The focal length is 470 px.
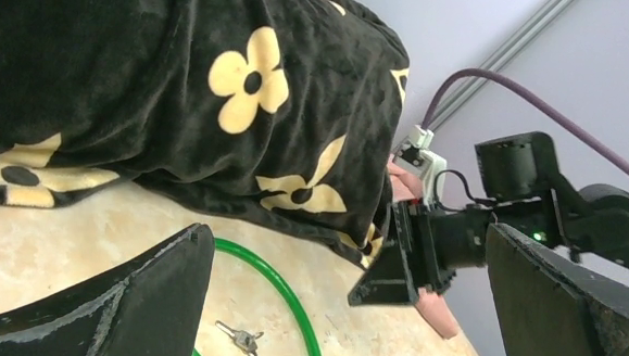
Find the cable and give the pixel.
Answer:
(304, 326)

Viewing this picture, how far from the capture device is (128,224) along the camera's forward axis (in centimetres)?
48.7

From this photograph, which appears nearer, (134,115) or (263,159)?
(134,115)

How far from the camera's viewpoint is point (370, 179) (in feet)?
2.260

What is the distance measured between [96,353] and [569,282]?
0.089 m

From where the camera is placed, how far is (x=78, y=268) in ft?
1.348

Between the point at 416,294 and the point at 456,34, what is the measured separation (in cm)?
63.3

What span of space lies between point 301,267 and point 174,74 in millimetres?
319

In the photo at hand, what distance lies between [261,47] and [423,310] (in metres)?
0.521

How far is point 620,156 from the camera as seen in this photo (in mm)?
795

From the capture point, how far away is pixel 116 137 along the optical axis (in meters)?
0.439

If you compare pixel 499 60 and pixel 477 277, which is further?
pixel 499 60

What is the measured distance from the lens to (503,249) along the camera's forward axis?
5.11 inches

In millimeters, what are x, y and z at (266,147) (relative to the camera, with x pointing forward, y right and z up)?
(534, -53, 35)

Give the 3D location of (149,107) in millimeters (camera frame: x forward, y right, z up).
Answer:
(430, -146, 63)

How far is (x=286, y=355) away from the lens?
1.655ft

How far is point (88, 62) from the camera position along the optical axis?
0.392 meters

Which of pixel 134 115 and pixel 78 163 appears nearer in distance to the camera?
pixel 134 115
